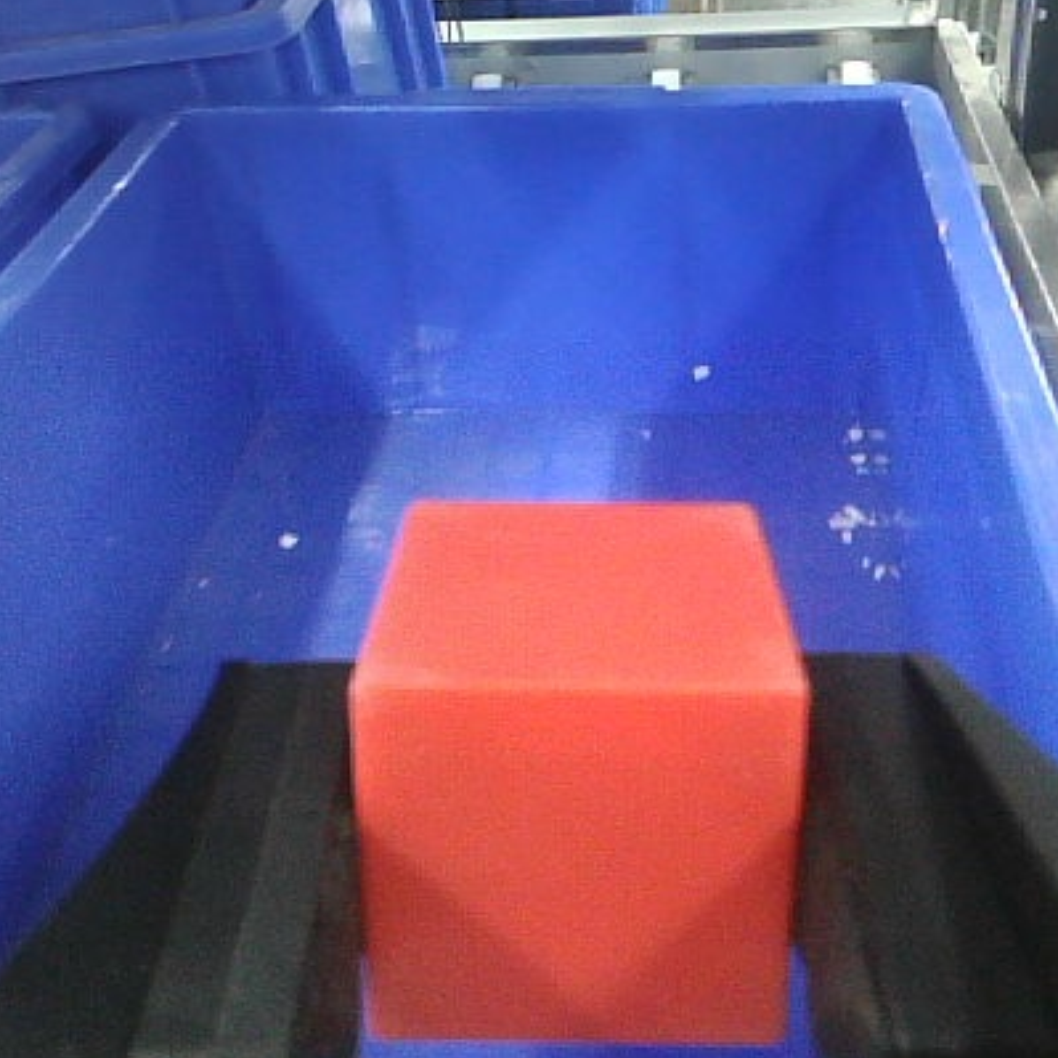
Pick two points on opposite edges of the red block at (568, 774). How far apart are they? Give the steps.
Real size ≈ 3.5 cm
Edges: (353, 774), (804, 774)
Size in pixels = 804 - 353 = 451 px
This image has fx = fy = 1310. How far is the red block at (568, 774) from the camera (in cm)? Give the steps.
Distance = focal length × real size / size in pixels = 1310 × 3.5 / 451 = 10.2 cm
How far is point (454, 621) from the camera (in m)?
0.107
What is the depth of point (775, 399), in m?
0.636
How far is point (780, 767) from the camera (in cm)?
10.2
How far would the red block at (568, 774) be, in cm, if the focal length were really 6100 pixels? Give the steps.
Distance = focal length × real size / size in pixels = 6100 × 3.5 / 451 = 47.3 cm
